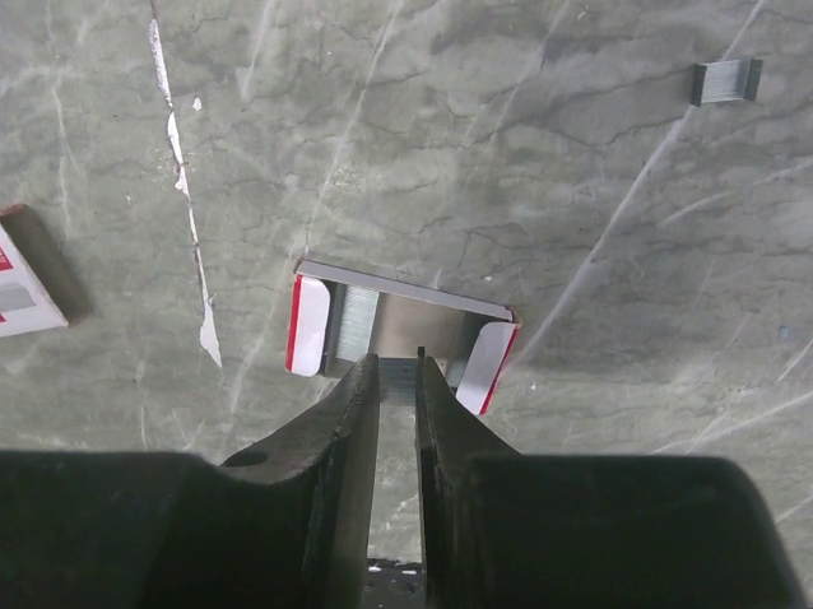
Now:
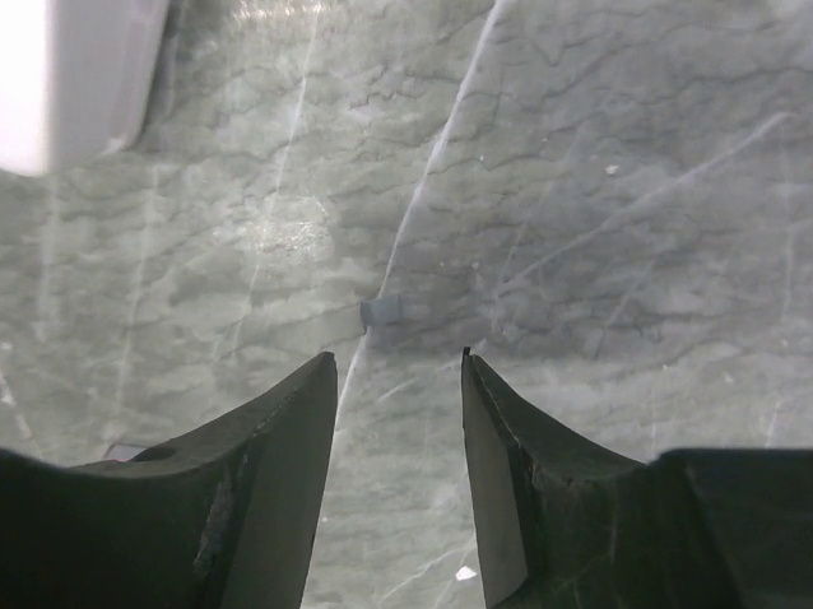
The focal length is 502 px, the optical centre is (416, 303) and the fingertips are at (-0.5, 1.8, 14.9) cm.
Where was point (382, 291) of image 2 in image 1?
[730, 49]
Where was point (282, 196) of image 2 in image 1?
out of view
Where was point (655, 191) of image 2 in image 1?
out of view
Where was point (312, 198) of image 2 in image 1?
out of view
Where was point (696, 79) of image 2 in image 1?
out of view
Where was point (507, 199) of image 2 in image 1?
out of view
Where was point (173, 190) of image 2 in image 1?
out of view
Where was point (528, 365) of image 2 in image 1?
out of view
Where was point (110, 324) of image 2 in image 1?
[340, 78]
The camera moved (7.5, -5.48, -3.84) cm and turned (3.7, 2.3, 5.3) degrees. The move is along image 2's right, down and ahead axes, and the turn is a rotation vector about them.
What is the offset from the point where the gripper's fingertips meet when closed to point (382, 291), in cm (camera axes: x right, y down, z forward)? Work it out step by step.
Same point in image 1: (730, 49)
Lens distortion: small
Without the rotation = (730, 49) rotated by (-3.7, -2.3, -5.3) degrees = (672, 68)
Parallax in x = 672 − 382 = 290 px
Pixels from centre = 672 − 416 = 256 px
Depth = (focal length × move right − pixels from centre × move ahead) / parallax = (502 × 7.5 − 256 × (-3.84)) / 290 = (3765 − (-983.04)) / 290 = 4748.04 / 290 = 16.4 cm
Right of the camera = (x − centre x) × depth / focal length = (382 − 416) × 16.4 / 502 = -1.1 cm
Down from the camera = (y − centre y) × depth / focal length = (291 − 303) × 16.4 / 502 = -0.4 cm
From the fingertips = (right, down, depth) − fingertips = (-1.1, -0.4, 16.4) − (-0.5, 1.8, 14.9) = (-0.6, -2.2, 1.5) cm
Would the fingertips close on that exact spot? no
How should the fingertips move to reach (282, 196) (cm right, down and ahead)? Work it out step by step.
Same point in image 1: out of view, so can't triangulate
Depth ≈ 14.9 cm
Right of the camera = (x − centre x) × depth / focal length = (282 − 416) × 14.9 / 502 = -4.0 cm
Down from the camera = (y − centre y) × depth / focal length = (196 − 303) × 14.9 / 502 = -3.2 cm
From the fingertips = (right, down, depth) − fingertips = (-4.0, -3.2, 14.9) − (-0.5, 1.8, 14.9) = (-3.5, -5.0, 0.0) cm
Would the fingertips close on that exact spot? no
